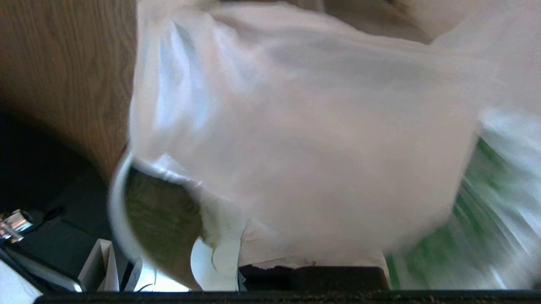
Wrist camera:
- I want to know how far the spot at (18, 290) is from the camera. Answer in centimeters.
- About 35.7 centimeters.
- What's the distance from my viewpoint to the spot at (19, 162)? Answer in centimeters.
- About 38.9 centimeters.
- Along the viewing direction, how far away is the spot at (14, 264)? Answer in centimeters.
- About 34.2 centimeters.
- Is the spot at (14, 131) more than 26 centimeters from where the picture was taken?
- Yep.
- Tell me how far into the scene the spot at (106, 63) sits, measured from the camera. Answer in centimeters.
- About 38.7 centimeters.
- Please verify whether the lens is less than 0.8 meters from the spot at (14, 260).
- Yep.
